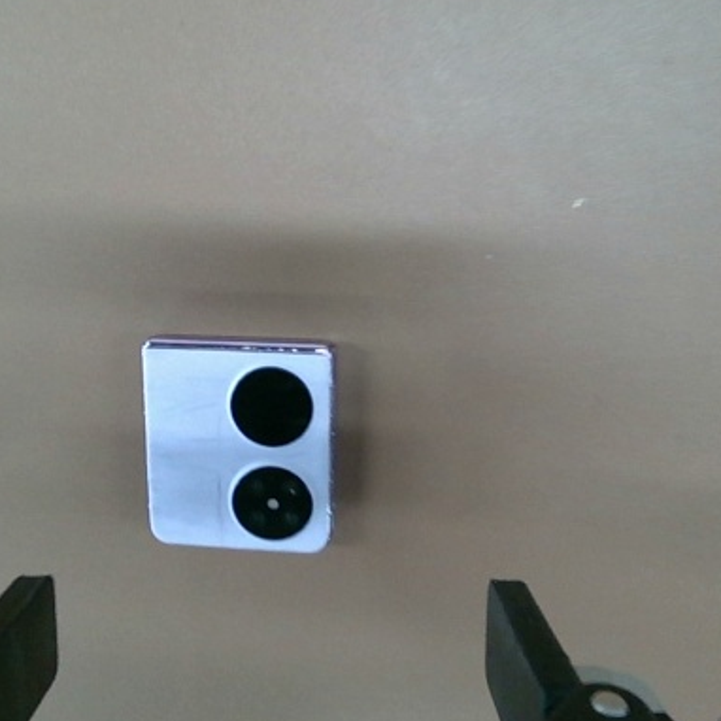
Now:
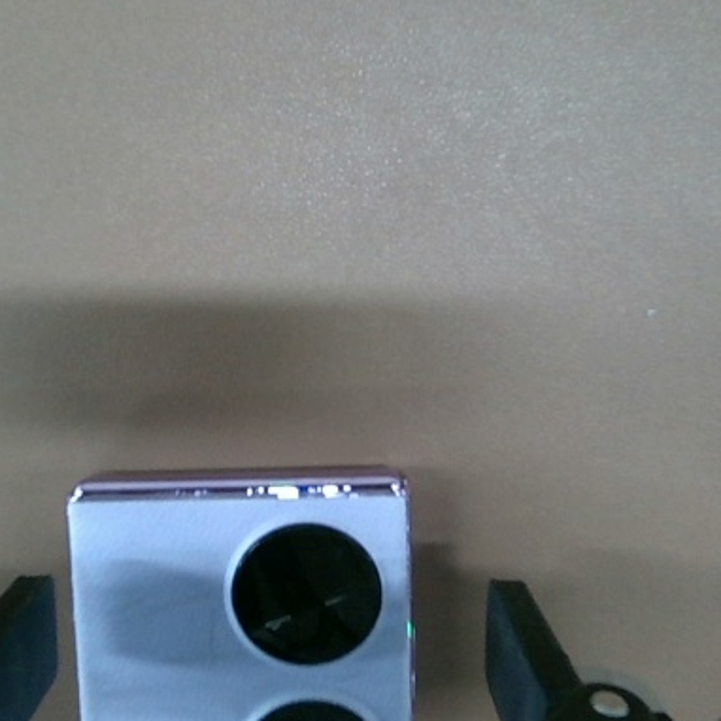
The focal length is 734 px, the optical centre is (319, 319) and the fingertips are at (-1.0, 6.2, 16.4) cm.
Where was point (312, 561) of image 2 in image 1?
[275, 388]
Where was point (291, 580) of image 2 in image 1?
[263, 398]
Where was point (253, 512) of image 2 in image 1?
[244, 358]
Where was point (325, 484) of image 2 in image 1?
[285, 346]
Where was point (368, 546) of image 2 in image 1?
[306, 382]
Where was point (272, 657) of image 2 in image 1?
[252, 441]
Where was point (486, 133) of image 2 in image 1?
[392, 119]
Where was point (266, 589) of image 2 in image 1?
[249, 402]
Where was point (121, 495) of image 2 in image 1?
[172, 346]
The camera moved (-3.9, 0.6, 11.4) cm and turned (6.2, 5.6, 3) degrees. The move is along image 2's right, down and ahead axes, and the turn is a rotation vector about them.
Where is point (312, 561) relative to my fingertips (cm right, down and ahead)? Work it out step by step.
Match in image 1: (275, 388)
Lens distortion: small
Corrected for the turn = (275, 388) rotated by (-6.2, -5.6, -3) degrees = (207, 475)
Shift in x = 207 - 312 = -105 px
Pixels from centre = 207 - 319 = -112 px
Depth = (focal length * move right - pixels from centre * move ahead) / shift = (734 * (-3.9) - (-112) * 11.4) / (-105) = (-2862.6 - (-1276.8)) / (-105) = -1585.8 / (-105) = 15.1 cm
Right of the camera = (x - centre x) * depth / focal length = (312 - 319) * 15.1 / 734 = -0.1 cm
Down from the camera = (y - centre y) * depth / focal length = (561 - 319) * 15.1 / 734 = 5.0 cm
Offset = (right, down, depth) - fingertips = (-0.1, 5.0, 15.1) - (-1.0, 6.2, 16.4) = (0.9, -1.2, -1.3) cm
Between the fingers? maybe
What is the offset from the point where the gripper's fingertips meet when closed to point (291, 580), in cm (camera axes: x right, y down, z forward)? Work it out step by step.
Match in image 1: (263, 398)
Lens distortion: small
Corrected for the turn = (263, 398) rotated by (-6.2, -5.6, -3) degrees = (195, 486)
Shift in x = 195 - 291 = -96 px
Pixels from centre = 195 - 319 = -124 px
Depth = (focal length * move right - pixels from centre * move ahead) / shift = (734 * (-3.9) - (-124) * 11.4) / (-96) = (-2862.6 - (-1413.6)) / (-96) = -1449 / (-96) = 15.1 cm
Right of the camera = (x - centre x) * depth / focal length = (291 - 319) * 15.1 / 734 = -0.6 cm
Down from the camera = (y - centre y) * depth / focal length = (580 - 319) * 15.1 / 734 = 5.4 cm
Offset = (right, down, depth) - fingertips = (-0.6, 5.4, 15.1) - (-1.0, 6.2, 16.4) = (0.4, -0.8, -1.3) cm
Between the fingers? yes
